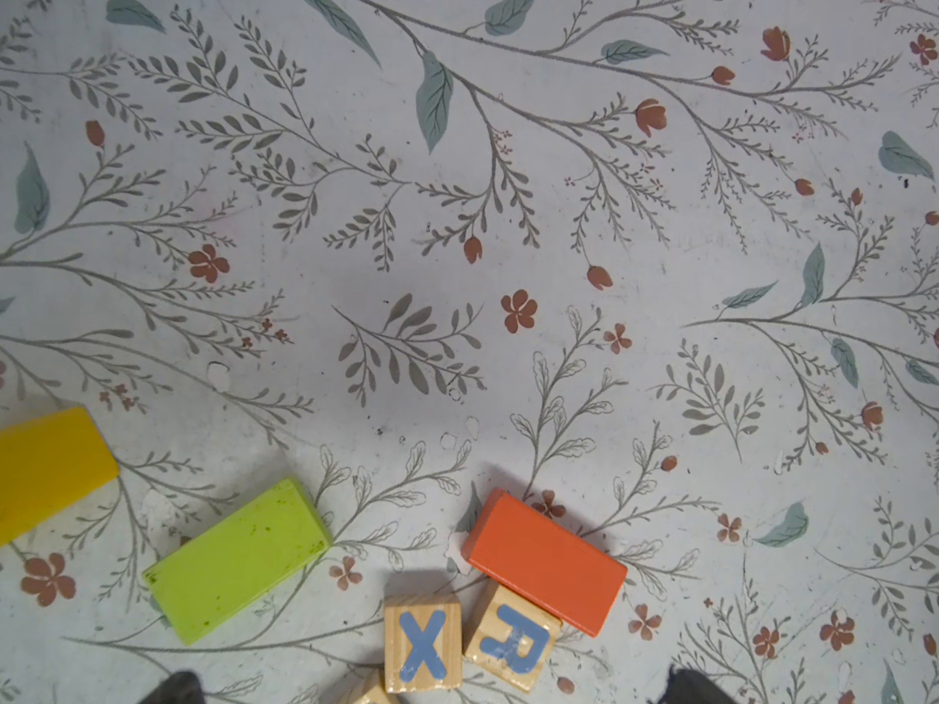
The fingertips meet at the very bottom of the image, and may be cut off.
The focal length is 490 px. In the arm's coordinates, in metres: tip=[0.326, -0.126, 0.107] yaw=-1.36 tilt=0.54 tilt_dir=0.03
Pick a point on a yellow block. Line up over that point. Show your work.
Yellow block: pixel (20, 472)
Going straight down, the gripper lands at: (409, 571)
Error right in the image ≈ -0.132 m
Error up in the image ≈ 0.039 m
Image right, in the arm's axes = (cos(yaw), sin(yaw)) = (cos(-1.36), sin(-1.36)) = (0.209, -0.978)
Image up, in the arm's axes = (-sin(yaw), cos(yaw)) = (0.978, 0.209)
Move = error right × image right + error up × image up = -0.132 × (0.209, -0.978) + 0.039 × (0.978, 0.209) = (0.011, 0.137) m
Goal = tip + move = (0.326, -0.126) + (0.011, 0.137) = (0.337, 0.011) m
Distance to move = √(0.011² + 0.137²) = 0.137 m
Lined up before moving (within 0.02 m)? 0.137 ≥ 0.02, so no
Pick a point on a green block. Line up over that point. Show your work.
Green block: pixel (228, 565)
Going straight down, the gripper lands at: (409, 571)
Error right in the image ≈ -0.066 m
Error up in the image ≈ 0.007 m
Image right, in the arm's axes = (cos(yaw), sin(yaw)) = (cos(-1.36), sin(-1.36)) = (0.209, -0.978)
Image up, in the arm's axes = (-sin(yaw), cos(yaw)) = (0.978, 0.209)
Move = error right × image right + error up × image up = -0.066 × (0.209, -0.978) + 0.007 × (0.978, 0.209) = (-0.007, 0.066) m
Goal = tip + move = (0.326, -0.126) + (-0.007, 0.066) = (0.319, -0.060) m
Distance to move = √((-0.007)² + 0.066²) = 0.066 m
Lined up before moving (within 0.02 m)? 0.066 ≥ 0.02, so no
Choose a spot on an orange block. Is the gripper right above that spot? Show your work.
Orange block: pixel (518, 547)
Going straight down, the gripper lands at: (409, 571)
Error right in the image ≈ 0.042 m
Error up in the image ≈ 0.009 m
Image right, in the arm's axes = (cos(yaw), sin(yaw)) = (cos(-1.36), sin(-1.36)) = (0.209, -0.978)
Image up, in the arm's axes = (-sin(yaw), cos(yaw)) = (0.978, 0.209)
Move = error right × image right + error up × image up = 0.042 × (0.209, -0.978) + 0.009 × (0.978, 0.209) = (0.018, -0.039) m
Goal = tip + move = (0.326, -0.126) + (0.018, -0.039) = (0.344, -0.165) m
Distance to move = √(0.018² + (-0.039)²) = 0.043 m
Lined up (within 0.02 m)? 0.043 ≥ 0.02, so no
